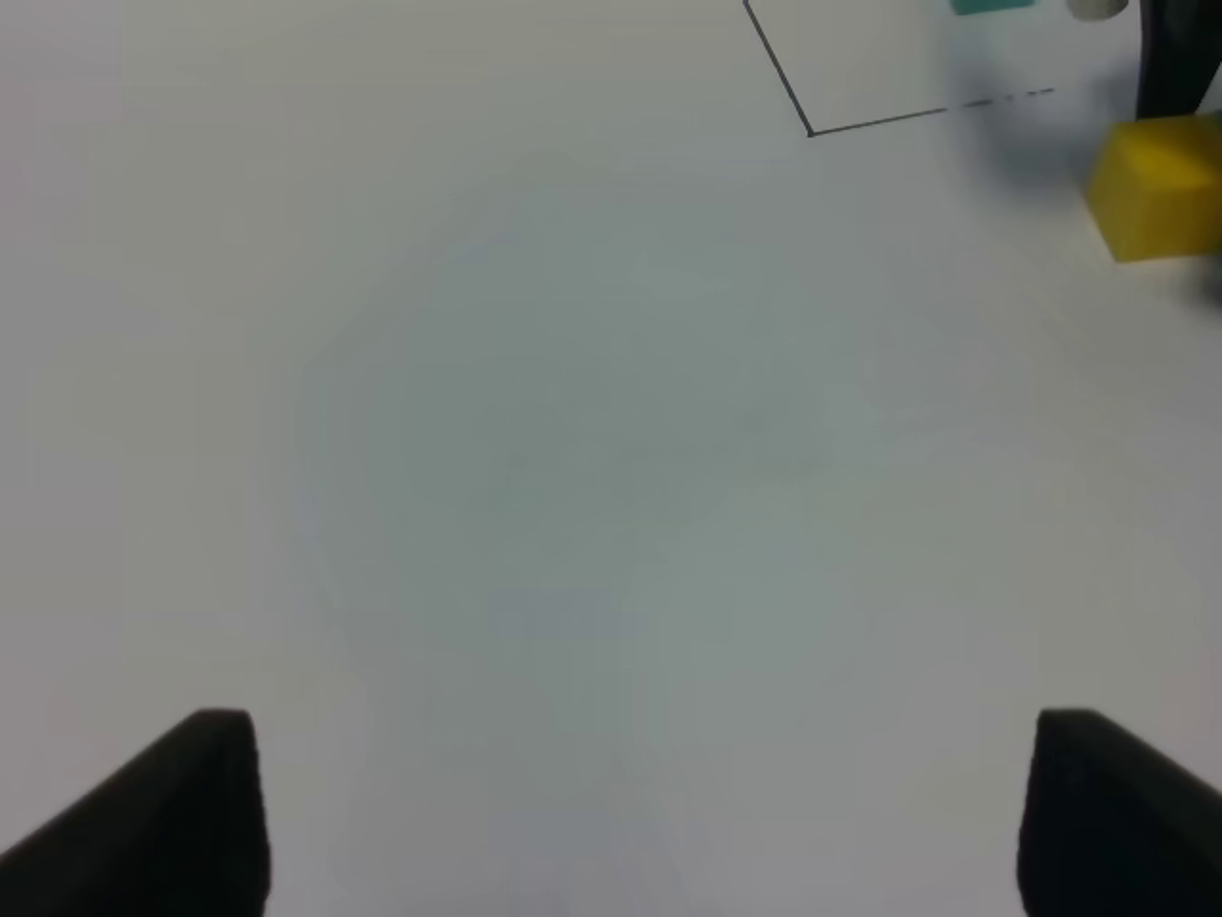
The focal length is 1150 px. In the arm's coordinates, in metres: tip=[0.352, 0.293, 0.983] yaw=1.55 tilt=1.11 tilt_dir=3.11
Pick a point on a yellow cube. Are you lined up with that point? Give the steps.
Yellow cube: pixel (1156, 186)
Where the gripper would land if lowered straight down: below the picture
Error right in the picture ≈ 0.215 m
Error up in the picture ≈ 0.330 m
Picture right, in the arm's axes = (cos(yaw), sin(yaw)) = (cos(1.55), sin(1.55)) = (0.021, 1.000)
Picture up, in the arm's axes = (-sin(yaw), cos(yaw)) = (-1.000, 0.021)
Move = error right * picture right + error up * picture up = 0.215 * (0.021, 1.000) + 0.330 * (-1.000, 0.021) = (-0.325, 0.222) m
Target = tip + move = (0.352, 0.293) + (-0.325, 0.222) = (0.027, 0.515) m
Distance to move = sqrt((-0.325)^2 + 0.222^2) = 0.394 m
Lined up (within 0.02 m)? 0.394 >= 0.02, so no
